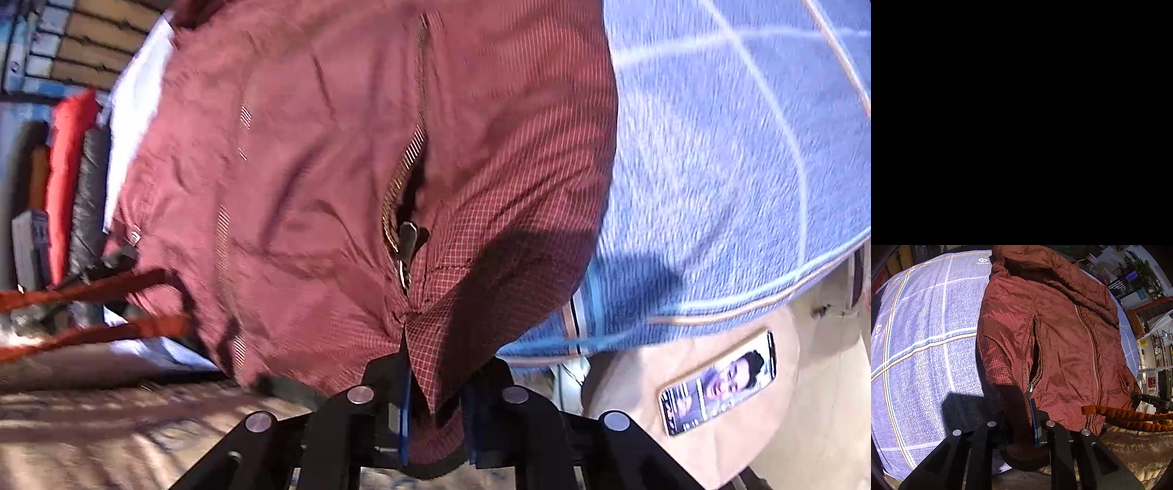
camera range to the dark red quilted jacket at (1060,339): 8.5 inches.
sensor-to-point (1016,405) distance: 3.9 inches.
the blue checked bedspread at (928,339) depth (from camera): 6.2 inches.
camera range to point (1060,384): 7.6 inches.
camera-to-point (1111,361) distance: 10.4 inches.
